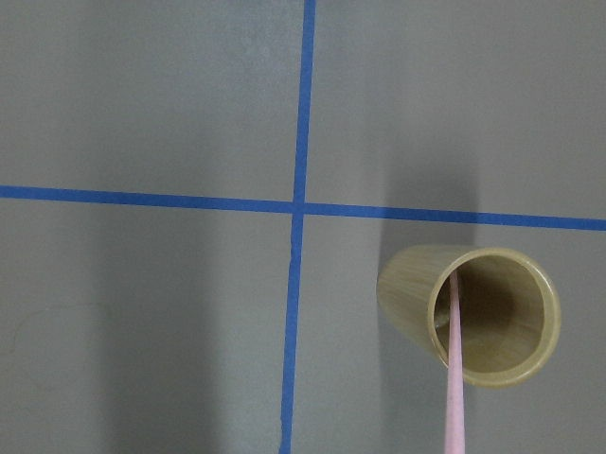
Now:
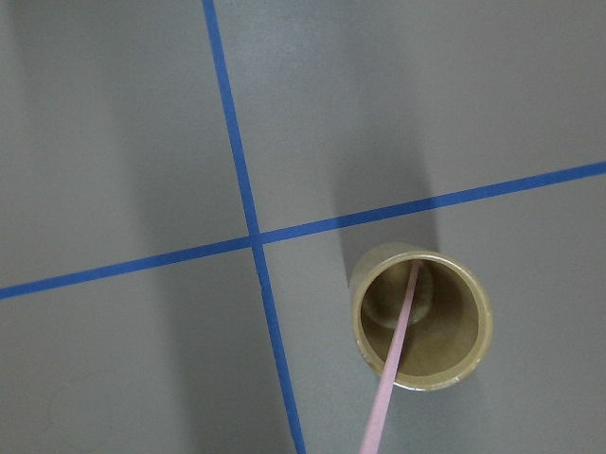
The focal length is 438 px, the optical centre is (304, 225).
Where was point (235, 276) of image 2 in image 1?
[267, 239]
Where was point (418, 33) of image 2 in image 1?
[503, 56]
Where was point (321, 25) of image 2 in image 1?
[418, 18]
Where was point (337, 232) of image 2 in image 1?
[380, 221]
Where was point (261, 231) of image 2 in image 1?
[306, 201]
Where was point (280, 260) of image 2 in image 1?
[318, 234]
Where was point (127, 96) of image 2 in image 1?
[205, 23]
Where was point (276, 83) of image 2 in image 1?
[360, 59]
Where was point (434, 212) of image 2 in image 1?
[476, 227]
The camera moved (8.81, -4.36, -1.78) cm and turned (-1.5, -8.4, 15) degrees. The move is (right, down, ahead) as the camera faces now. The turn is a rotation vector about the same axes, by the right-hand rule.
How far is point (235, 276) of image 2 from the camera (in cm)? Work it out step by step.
In image 1: (267, 239)
Lens distortion: small
Without the rotation = (267, 239) rotated by (1.5, 8.4, -15) degrees = (334, 228)
Disparity in x = 334 - 235 = 99 px
Pixels from centre = 334 - 304 = 30 px
Depth = (focal length * move right - pixels from centre * move ahead) / disparity = (438 * 8.81 - 30 * (-1.78)) / 99 = (3858.78 - (-53.4)) / 99 = 3912.18 / 99 = 39.5 cm
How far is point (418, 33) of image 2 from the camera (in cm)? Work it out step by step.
In image 1: (503, 56)
Lens distortion: small
Without the rotation = (503, 56) rotated by (1.5, 8.4, -15) degrees = (530, -29)
Disparity in x = 530 - 418 = 112 px
Pixels from centre = 530 - 304 = 226 px
Depth = (focal length * move right - pixels from centre * move ahead) / disparity = (438 * 8.81 - 226 * (-1.78)) / 112 = (3858.78 - (-402.28)) / 112 = 4261.06 / 112 = 38.0 cm
